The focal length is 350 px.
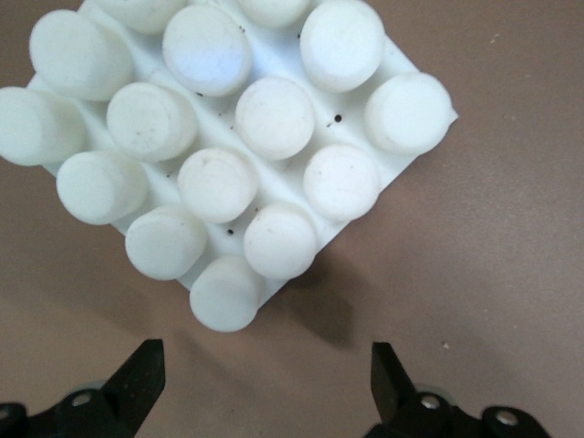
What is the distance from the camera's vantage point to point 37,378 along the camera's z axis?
0.175m

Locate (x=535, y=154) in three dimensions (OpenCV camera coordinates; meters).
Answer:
(0.094, -0.026, 0.137)

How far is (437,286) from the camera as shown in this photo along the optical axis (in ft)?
0.500

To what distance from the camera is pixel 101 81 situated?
0.398 ft

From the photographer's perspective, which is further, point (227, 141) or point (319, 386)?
point (319, 386)

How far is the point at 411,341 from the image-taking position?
160 mm

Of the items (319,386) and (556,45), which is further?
(319,386)

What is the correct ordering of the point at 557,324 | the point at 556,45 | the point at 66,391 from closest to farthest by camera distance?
the point at 556,45, the point at 557,324, the point at 66,391

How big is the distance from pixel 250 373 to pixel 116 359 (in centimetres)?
6.6

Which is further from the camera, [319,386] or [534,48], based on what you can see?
[319,386]

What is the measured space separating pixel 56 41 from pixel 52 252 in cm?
9.0

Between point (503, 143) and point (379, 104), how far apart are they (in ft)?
0.188

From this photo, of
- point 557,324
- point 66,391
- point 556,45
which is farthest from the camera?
point 66,391

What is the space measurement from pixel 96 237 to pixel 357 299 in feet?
0.389

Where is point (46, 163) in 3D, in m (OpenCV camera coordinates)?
(-0.094, -0.021, 0.133)

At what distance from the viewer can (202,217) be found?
0.129m

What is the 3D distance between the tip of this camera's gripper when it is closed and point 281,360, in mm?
8

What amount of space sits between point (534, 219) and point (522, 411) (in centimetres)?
7.9

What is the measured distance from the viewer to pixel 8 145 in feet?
0.402

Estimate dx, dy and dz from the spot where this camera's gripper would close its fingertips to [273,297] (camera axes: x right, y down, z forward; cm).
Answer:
(0.1, -2.5, -0.6)

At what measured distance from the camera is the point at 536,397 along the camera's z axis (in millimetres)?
164

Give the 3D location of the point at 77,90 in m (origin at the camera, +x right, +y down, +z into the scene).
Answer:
(-0.075, -0.045, 0.120)

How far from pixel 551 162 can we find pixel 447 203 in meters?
0.042

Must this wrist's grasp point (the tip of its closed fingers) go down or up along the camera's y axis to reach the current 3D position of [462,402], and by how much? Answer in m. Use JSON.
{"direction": "down", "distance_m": 0.027}

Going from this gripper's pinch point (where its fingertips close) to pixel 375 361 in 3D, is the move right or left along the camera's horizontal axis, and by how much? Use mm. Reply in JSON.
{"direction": "right", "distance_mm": 43}

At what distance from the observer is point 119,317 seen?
6.46 inches

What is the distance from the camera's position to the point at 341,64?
0.366 ft
